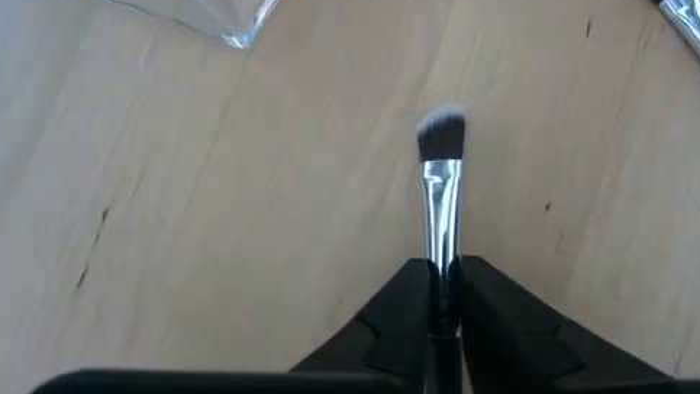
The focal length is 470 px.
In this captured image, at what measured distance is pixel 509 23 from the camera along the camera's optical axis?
0.384 ft

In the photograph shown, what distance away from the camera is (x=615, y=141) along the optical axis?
0.109 m

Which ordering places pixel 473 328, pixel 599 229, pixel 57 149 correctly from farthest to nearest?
pixel 57 149
pixel 599 229
pixel 473 328

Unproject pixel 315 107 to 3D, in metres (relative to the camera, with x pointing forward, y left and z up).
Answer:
(0.120, 0.009, 0.023)

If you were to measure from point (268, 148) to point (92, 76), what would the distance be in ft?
0.174

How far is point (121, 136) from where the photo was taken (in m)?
0.126

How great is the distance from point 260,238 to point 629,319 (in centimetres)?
8.9

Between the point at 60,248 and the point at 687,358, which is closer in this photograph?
the point at 687,358

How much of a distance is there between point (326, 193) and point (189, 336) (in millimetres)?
48

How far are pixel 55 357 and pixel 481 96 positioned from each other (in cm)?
12.3

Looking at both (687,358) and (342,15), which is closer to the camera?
(687,358)

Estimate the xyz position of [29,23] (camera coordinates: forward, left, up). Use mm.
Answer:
(135, 88, 48)

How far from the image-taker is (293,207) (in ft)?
0.384

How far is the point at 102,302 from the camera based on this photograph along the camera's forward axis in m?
0.120

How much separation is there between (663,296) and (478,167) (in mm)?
52

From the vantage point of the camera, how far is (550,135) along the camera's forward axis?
0.365 ft

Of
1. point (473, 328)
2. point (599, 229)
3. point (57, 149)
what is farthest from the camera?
point (57, 149)

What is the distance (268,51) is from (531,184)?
0.075 m

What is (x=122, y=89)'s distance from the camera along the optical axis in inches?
5.04

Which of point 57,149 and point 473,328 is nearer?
point 473,328

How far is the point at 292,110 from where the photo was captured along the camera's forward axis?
0.397ft

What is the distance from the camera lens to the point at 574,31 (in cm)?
11.4

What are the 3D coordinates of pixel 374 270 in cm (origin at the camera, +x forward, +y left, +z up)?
(11.2, -0.6, -1.7)
